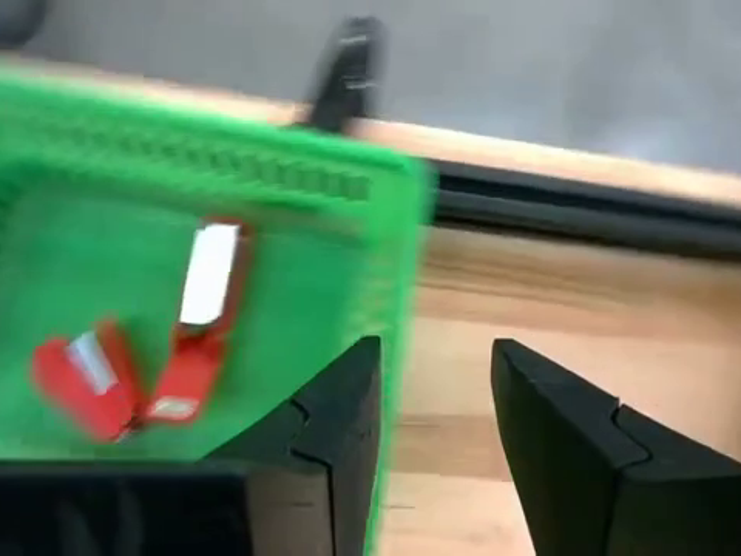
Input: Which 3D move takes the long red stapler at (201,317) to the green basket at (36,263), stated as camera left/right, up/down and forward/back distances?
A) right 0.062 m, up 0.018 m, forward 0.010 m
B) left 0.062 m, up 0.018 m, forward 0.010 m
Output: B)
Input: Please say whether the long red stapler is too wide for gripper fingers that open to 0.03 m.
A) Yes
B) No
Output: B)
